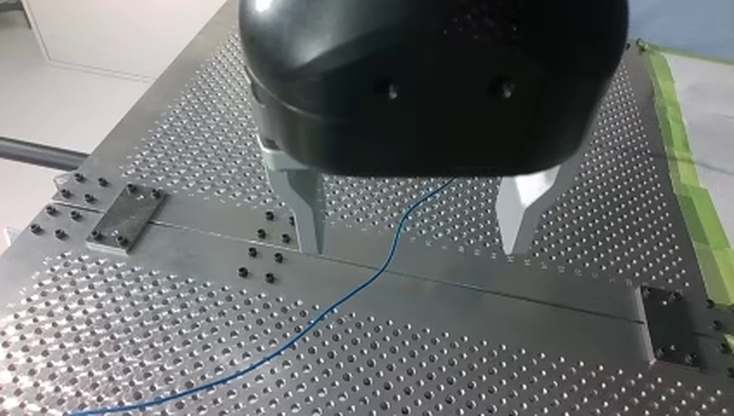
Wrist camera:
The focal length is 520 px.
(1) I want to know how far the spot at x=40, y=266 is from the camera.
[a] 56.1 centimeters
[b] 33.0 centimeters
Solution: [a]
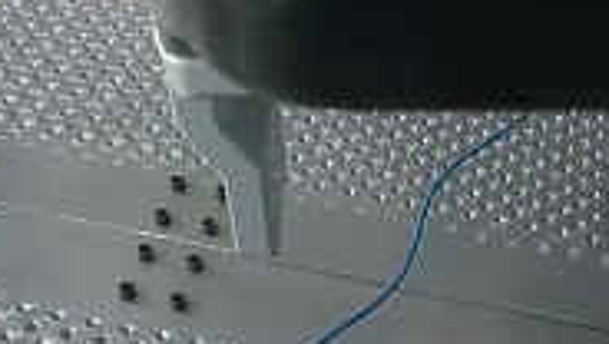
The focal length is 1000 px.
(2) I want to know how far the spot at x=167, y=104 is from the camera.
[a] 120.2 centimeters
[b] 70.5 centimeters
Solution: [b]
